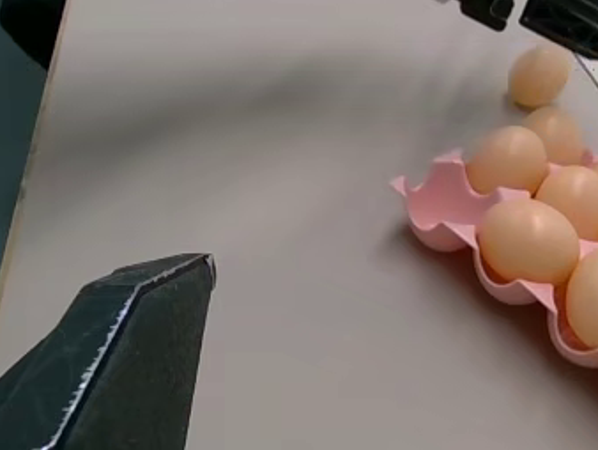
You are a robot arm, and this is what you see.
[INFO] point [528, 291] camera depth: 29.7 cm
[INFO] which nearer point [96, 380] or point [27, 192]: point [96, 380]
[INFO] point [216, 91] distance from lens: 41.5 cm
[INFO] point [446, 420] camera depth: 27.4 cm
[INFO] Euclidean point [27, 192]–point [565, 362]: 25.4 cm
